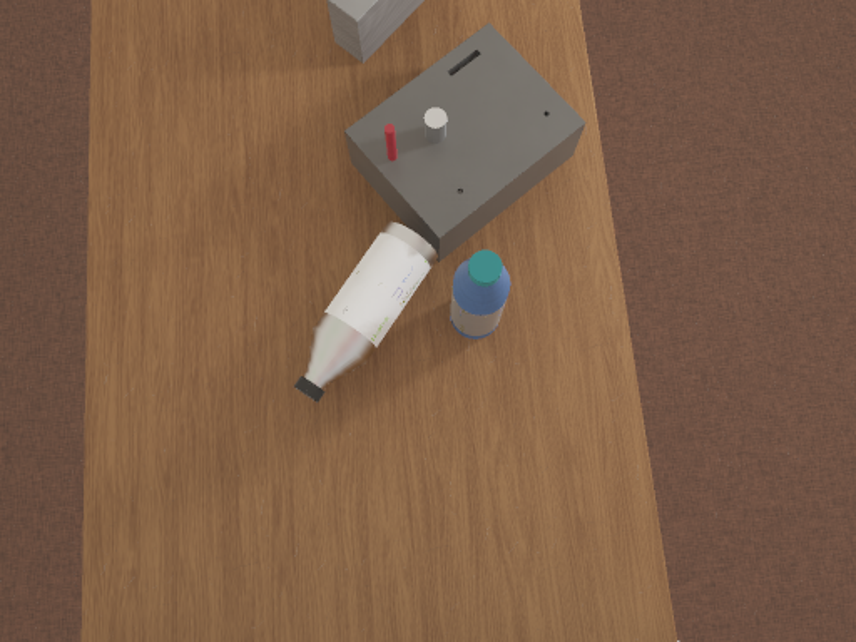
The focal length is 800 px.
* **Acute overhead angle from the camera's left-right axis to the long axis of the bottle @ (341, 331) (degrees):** 57
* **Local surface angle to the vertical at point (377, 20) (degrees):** 0
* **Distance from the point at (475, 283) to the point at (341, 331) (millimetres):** 162
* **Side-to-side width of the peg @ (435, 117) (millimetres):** 23
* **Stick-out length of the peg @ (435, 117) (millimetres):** 34
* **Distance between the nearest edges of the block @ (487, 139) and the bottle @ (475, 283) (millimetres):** 44
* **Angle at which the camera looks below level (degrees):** 76
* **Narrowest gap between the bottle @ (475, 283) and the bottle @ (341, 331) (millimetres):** 37
